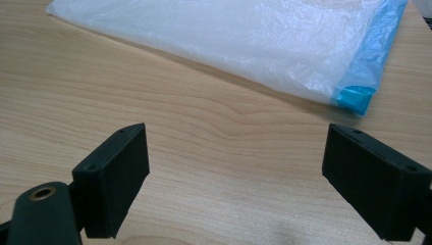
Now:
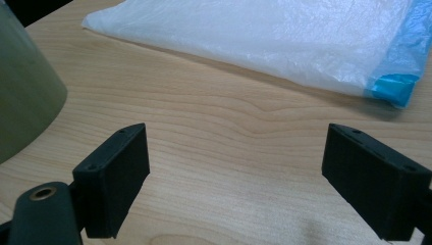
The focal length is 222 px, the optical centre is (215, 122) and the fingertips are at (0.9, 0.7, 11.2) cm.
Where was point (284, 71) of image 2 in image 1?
[259, 76]
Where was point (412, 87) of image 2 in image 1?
[370, 98]
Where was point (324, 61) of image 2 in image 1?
[296, 69]
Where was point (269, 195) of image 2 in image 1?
[243, 195]
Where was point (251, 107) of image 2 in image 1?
[227, 110]
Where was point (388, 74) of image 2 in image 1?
[351, 85]
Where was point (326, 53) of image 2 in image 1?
[298, 62]
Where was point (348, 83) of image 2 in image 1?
[317, 91]
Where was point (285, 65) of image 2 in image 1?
[261, 71]
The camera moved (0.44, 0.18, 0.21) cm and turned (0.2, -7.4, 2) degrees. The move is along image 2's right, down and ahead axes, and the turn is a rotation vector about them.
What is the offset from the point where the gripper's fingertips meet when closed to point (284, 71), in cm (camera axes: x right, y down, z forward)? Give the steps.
Match in image 1: (259, 76)
Lens distortion: small
Without the rotation = (259, 76) rotated by (-0.2, 7.4, -2) degrees = (288, 73)
Parallax in x = 288 − 284 = 4 px, too small to triangulate
Estimated depth ≈ 20.1 cm
Right of the camera = (x − centre x) × depth ÷ focal length = (284 − 215) × 20.1 ÷ 222 = 6.2 cm
Down from the camera = (y − centre y) × depth ÷ focal length = (71 − 122) × 20.1 ÷ 222 = -4.6 cm
From the fingertips = (right, down, depth) − fingertips = (6.2, -4.6, 20.1) − (0.9, 0.7, 11.2) = (5.3, -5.3, 8.9) cm
Would closing now pinch that exact spot? no
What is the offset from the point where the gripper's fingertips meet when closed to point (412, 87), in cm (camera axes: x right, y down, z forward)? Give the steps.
Match in image 1: (370, 98)
Lens distortion: small
Without the rotation = (370, 98) rotated by (-0.2, 7.4, -2) degrees = (416, 90)
Parallax in x = 416 − 412 = 4 px, too small to triangulate
Estimated depth ≈ 15.4 cm
Right of the camera = (x − centre x) × depth ÷ focal length = (412 − 215) × 15.4 ÷ 222 = 13.7 cm
Down from the camera = (y − centre y) × depth ÷ focal length = (87 − 122) × 15.4 ÷ 222 = -2.4 cm
From the fingertips = (right, down, depth) − fingertips = (13.7, -2.4, 15.4) − (0.9, 0.7, 11.2) = (12.8, -3.1, 4.2) cm
Would closing now pinch that exact spot? no
